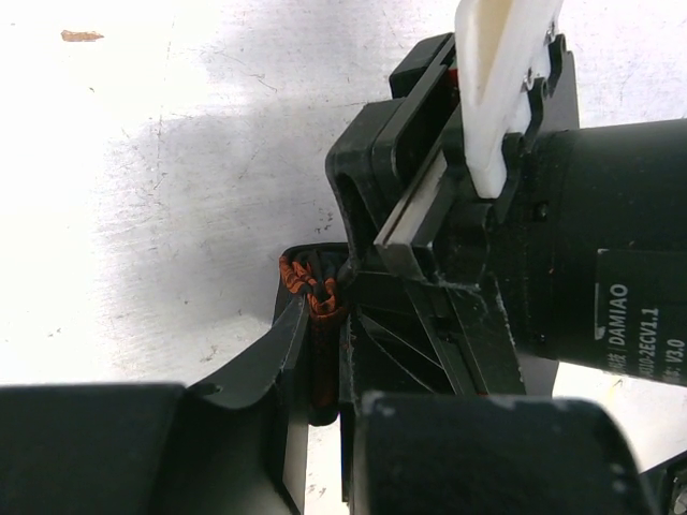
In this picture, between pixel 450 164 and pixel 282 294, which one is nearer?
pixel 450 164

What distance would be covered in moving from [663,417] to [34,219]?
1.481ft

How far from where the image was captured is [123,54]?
14.7 cm

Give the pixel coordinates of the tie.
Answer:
[313, 288]

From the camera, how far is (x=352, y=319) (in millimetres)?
122

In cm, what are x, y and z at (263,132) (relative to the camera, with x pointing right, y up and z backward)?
(-3.2, 5.3, -17.2)

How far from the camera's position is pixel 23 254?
0.501ft

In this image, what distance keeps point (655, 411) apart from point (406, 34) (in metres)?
0.353

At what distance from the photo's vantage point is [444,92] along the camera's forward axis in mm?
90

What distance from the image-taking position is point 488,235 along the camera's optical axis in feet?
0.229

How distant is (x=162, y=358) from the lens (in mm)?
182

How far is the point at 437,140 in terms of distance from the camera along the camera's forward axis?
0.085 metres

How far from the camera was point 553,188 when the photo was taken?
0.290ft

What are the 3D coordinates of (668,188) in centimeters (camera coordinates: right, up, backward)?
(6.0, 1.3, -7.6)

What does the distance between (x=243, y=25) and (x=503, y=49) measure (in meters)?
0.121

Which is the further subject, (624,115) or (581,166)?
(624,115)

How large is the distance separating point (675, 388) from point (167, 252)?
399 millimetres

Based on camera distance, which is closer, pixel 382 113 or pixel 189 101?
pixel 382 113
